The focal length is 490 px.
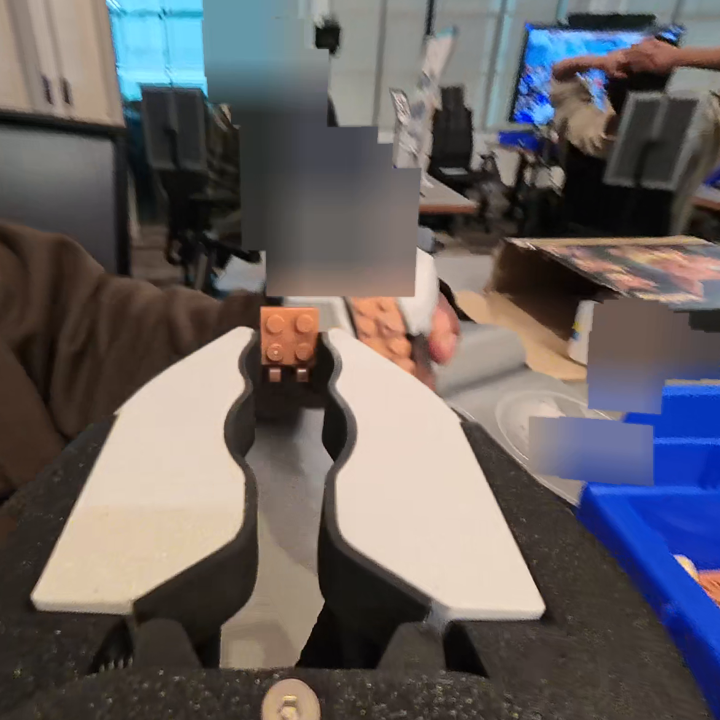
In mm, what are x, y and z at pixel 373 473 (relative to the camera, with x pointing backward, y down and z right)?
(-84, 19, 1)

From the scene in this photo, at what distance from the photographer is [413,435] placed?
94 mm

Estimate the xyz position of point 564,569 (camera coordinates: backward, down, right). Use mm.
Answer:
(-73, 29, 27)

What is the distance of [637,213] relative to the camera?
2.130 m

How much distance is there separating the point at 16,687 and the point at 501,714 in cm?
5.2

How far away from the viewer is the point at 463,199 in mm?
2071

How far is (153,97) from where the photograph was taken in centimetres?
181.3

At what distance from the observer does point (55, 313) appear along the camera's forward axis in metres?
0.382

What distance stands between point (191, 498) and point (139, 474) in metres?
0.011

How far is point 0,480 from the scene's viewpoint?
0.300 m

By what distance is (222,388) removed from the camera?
99 mm

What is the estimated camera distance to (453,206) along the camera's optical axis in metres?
1.987

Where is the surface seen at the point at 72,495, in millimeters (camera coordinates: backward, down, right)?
(-71, 21, -45)

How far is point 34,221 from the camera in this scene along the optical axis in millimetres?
750
